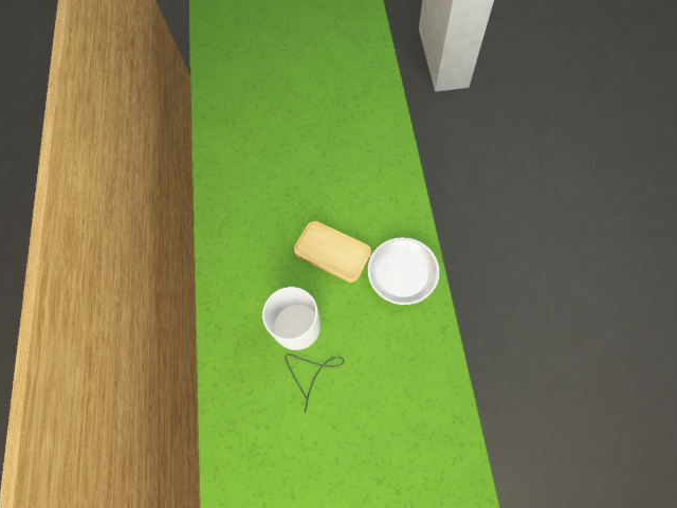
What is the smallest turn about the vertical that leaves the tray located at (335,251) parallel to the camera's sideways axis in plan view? Approximately 28 deg
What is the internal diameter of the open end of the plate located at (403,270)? Approximately 16.2 centimetres
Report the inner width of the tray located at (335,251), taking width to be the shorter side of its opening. Approximately 9.5 centimetres
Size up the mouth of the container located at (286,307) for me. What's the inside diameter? Approximately 10.9 centimetres
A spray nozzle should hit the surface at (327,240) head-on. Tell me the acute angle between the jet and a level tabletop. Approximately 90 deg
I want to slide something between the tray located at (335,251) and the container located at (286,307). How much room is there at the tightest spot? Approximately 9.6 centimetres
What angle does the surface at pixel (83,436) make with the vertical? Approximately 0 deg
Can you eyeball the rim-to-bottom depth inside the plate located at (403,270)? Approximately 1.8 centimetres
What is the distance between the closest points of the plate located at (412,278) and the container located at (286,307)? Approximately 14.2 centimetres
